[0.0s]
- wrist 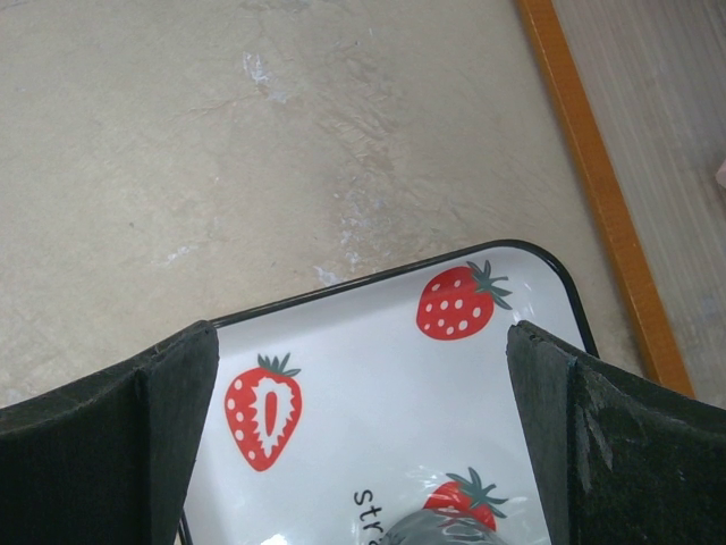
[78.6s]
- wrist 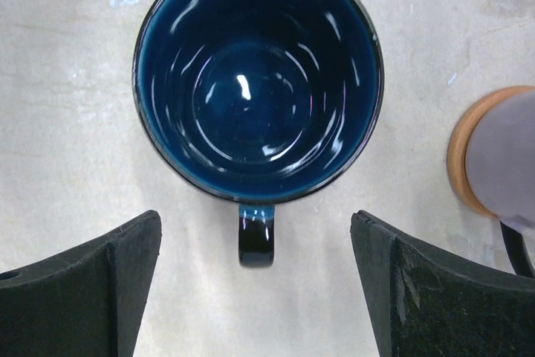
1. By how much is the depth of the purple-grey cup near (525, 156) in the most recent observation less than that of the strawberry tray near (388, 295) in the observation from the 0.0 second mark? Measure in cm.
15
